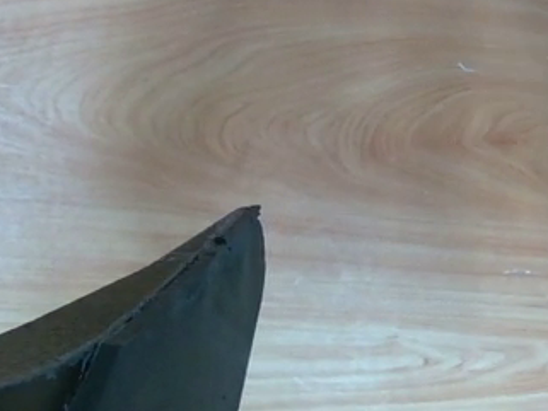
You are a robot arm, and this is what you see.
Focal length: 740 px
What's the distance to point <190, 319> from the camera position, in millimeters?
110 millimeters

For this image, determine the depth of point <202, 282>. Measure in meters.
0.113 meters

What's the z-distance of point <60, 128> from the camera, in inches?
10.1 inches

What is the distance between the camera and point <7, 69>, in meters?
0.249 meters

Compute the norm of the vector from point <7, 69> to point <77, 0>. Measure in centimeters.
3.0 centimeters

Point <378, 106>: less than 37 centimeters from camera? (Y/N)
Y

